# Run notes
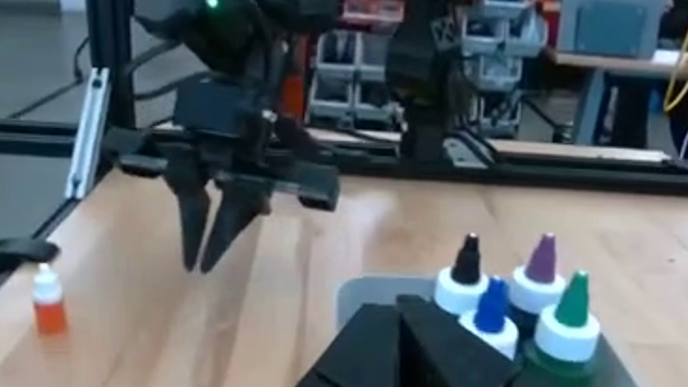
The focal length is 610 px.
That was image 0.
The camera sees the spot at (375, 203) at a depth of 25.9 inches.
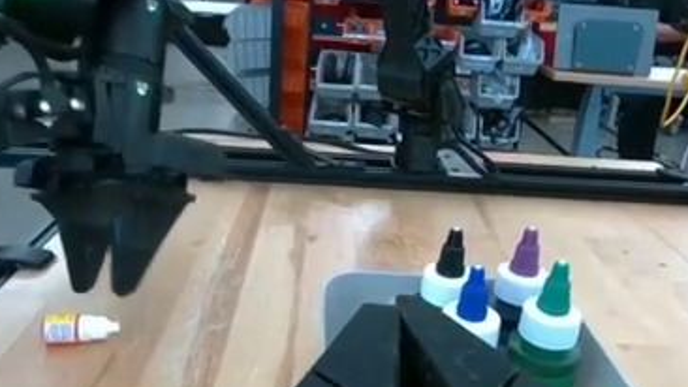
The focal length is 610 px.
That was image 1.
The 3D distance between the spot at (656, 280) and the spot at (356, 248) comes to 10.8 inches.
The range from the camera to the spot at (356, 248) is 22.7 inches.
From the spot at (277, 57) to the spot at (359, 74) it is 17.9 inches.
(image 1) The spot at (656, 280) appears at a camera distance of 21.7 inches.
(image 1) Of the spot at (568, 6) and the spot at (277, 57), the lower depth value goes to the spot at (568, 6).
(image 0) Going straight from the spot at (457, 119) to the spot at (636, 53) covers 71.6 inches.
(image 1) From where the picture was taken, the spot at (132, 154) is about 14.8 inches away.
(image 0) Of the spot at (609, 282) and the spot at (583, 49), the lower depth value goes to the spot at (609, 282).
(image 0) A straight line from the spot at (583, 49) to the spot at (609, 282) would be 75.9 inches long.
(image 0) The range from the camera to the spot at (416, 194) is 27.2 inches.
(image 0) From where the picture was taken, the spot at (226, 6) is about 17.6 inches away.
